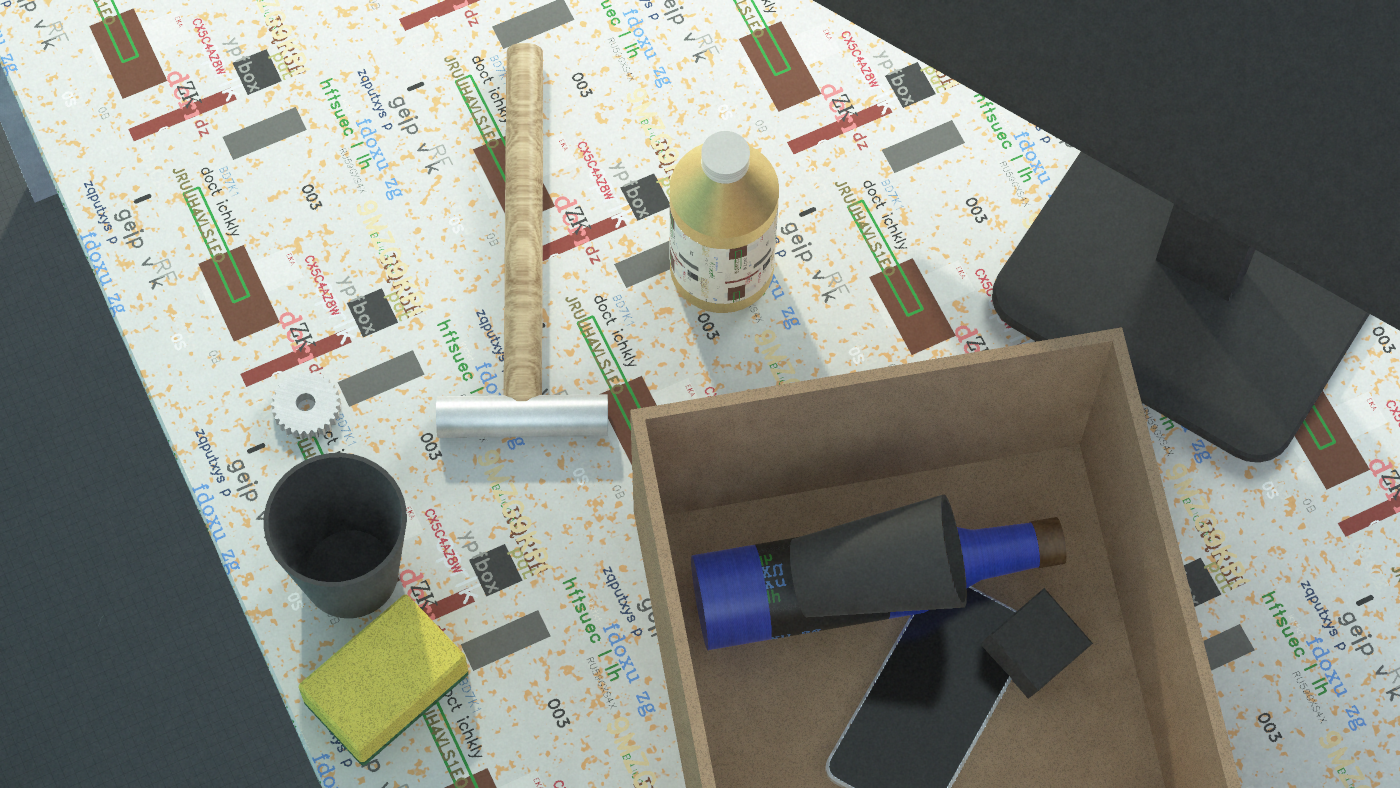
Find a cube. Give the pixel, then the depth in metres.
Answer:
[1036, 643], 1.939 metres

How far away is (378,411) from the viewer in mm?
2054

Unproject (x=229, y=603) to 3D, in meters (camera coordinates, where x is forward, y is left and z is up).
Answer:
(2.944, 0.439, -0.196)

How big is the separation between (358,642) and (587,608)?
0.149 meters

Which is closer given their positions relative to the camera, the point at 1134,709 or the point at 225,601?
the point at 1134,709

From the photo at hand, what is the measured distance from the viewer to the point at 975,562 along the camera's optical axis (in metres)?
1.962

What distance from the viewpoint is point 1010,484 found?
2034mm

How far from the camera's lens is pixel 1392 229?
1862mm

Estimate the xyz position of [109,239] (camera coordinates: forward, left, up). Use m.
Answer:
(2.100, 0.393, 0.103)

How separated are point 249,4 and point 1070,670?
725 millimetres

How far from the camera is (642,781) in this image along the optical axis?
1.958m

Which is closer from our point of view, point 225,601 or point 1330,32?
point 1330,32

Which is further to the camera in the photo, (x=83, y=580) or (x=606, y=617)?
(x=83, y=580)

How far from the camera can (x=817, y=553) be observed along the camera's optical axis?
6.210 ft

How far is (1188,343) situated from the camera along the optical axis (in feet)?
6.777

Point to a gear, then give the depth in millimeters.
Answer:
(312, 417), 2040 millimeters

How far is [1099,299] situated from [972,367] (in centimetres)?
21.8

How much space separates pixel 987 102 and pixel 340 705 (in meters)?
0.607

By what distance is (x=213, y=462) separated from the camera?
6.689 ft
